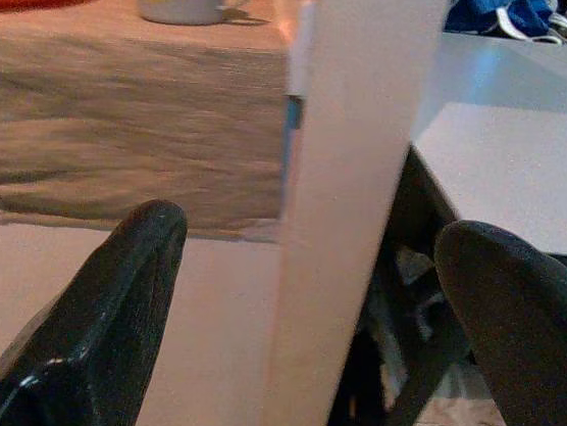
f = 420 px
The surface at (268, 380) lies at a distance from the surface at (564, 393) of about 553 millimetres.
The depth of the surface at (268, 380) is 575 millimetres.
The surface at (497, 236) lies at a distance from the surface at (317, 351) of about 477 millimetres.
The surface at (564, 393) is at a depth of 64 millimetres.
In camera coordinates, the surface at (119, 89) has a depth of 313 millimetres.
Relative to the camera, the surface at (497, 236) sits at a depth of 86 millimetres.
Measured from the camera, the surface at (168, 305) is 92 millimetres away.
